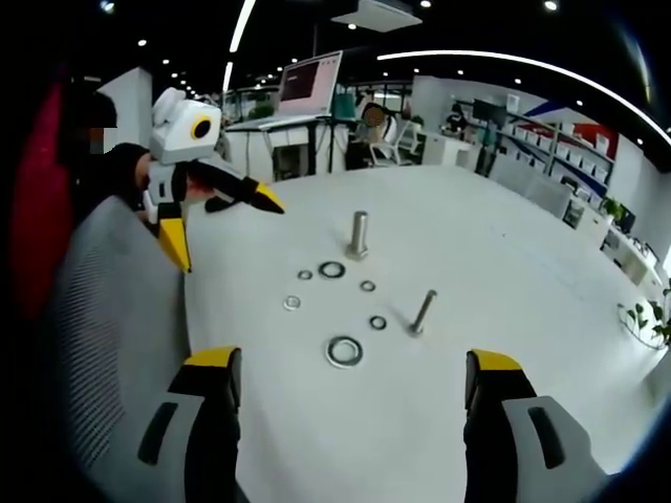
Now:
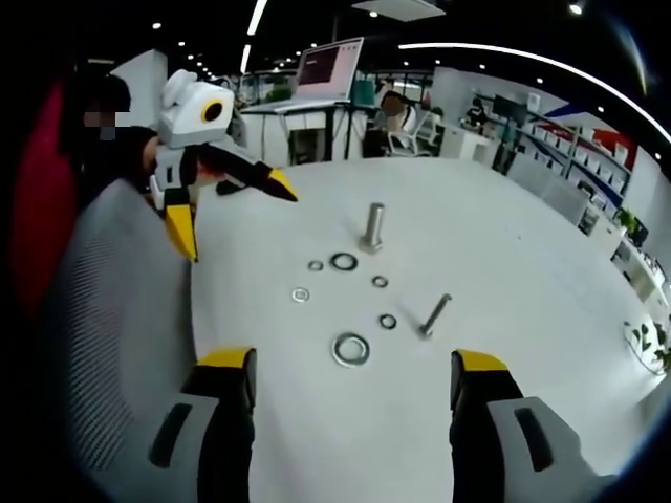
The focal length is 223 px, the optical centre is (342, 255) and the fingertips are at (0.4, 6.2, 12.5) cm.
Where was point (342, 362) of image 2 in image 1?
[336, 363]
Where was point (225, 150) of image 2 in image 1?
[214, 166]
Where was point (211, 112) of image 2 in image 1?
[200, 129]
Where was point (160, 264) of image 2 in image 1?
[154, 279]
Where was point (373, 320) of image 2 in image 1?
[364, 322]
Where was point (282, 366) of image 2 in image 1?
[277, 371]
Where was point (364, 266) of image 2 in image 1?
[351, 273]
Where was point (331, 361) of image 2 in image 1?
[325, 363]
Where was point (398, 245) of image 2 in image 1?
[384, 251]
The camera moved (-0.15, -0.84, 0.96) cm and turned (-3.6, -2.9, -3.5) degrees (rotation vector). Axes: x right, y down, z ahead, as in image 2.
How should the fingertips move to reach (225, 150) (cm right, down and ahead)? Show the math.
Match in image 1: (214, 166)
Lens distortion: too large to triangulate
Depth: about 20.1 cm
Right of the camera: about -12.8 cm
Down from the camera: about -11.6 cm
Offset = (right, down, depth) - fingertips = (-12.8, -11.6, 20.1) - (0.4, 6.2, 12.5) = (-13.2, -17.8, 7.6) cm
Is that point where the fingertips would close? no
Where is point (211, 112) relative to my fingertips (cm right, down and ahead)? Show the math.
Match in image 1: (200, 129)
Lens distortion: too large to triangulate
Depth: about 15.2 cm
Right of the camera: about -12.5 cm
Down from the camera: about -13.6 cm
Offset = (right, down, depth) - fingertips = (-12.5, -13.6, 15.2) - (0.4, 6.2, 12.5) = (-12.9, -19.8, 2.7) cm
Is that point where the fingertips would close? no
